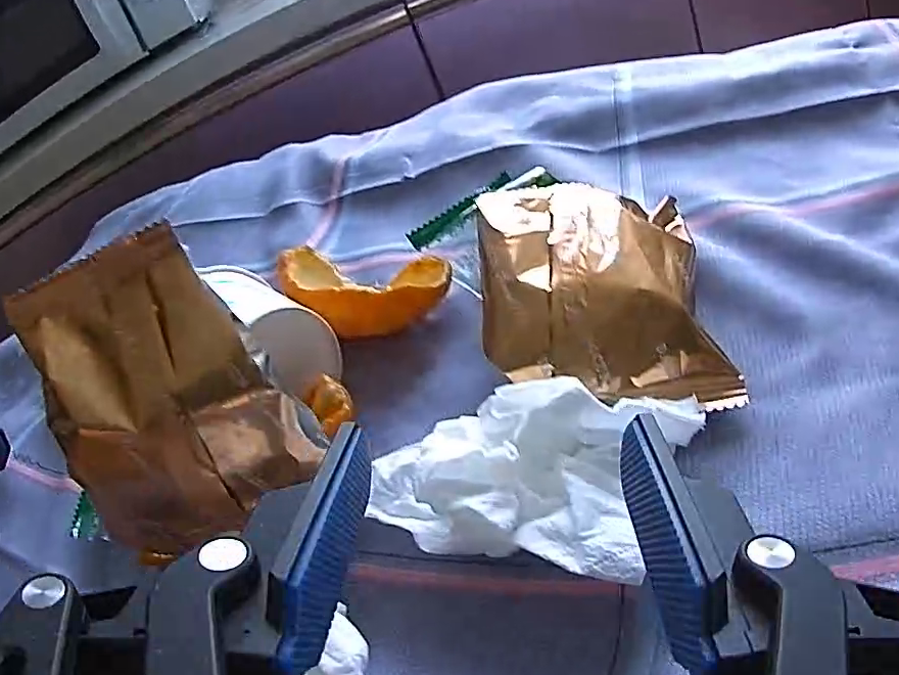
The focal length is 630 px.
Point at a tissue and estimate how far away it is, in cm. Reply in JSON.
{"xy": [525, 470], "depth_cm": 14.8}
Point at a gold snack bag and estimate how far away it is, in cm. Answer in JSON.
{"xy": [173, 430], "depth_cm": 15.8}
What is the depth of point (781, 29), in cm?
75.9
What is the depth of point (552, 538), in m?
0.136
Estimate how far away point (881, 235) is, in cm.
19.8
